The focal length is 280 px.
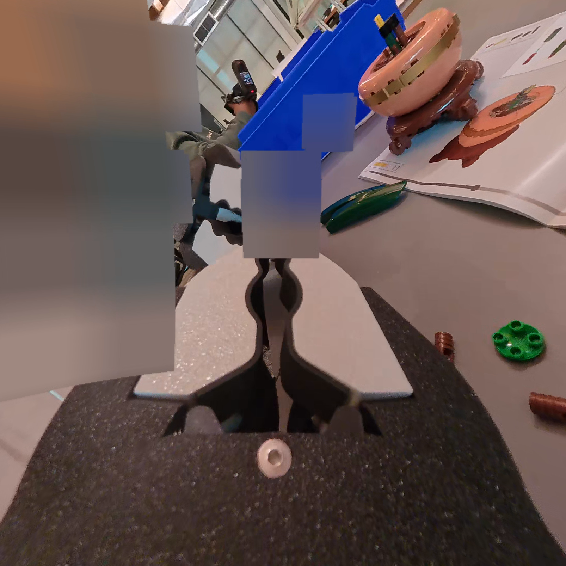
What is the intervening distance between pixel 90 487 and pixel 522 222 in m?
0.19

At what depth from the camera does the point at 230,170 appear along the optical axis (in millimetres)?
181

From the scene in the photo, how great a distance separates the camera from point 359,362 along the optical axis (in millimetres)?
73

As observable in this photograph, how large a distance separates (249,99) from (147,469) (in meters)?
1.05

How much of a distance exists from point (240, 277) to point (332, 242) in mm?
184

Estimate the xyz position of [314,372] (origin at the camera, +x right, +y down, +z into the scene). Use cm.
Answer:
(0.7, 2.1, 7.0)

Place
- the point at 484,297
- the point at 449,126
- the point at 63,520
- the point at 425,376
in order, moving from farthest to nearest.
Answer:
the point at 449,126 > the point at 484,297 > the point at 425,376 > the point at 63,520

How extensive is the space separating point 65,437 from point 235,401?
35 millimetres

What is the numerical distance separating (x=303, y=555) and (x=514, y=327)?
121 mm

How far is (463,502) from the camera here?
48 mm

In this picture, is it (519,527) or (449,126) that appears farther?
(449,126)

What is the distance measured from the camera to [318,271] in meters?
0.10

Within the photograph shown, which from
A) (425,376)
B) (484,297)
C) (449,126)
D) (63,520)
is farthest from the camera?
(449,126)

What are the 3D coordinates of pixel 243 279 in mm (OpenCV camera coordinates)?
(-14, -2, 98)

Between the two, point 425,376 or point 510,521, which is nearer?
point 510,521

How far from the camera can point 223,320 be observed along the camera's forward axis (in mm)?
83

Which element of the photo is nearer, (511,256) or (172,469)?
(172,469)

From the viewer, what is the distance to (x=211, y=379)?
68mm

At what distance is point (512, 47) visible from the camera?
23.0 centimetres

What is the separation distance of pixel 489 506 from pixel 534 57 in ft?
0.98

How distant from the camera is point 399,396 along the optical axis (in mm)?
66

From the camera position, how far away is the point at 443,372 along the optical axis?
0.232 ft

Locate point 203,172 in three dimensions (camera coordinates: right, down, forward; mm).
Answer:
(-61, -84, 208)
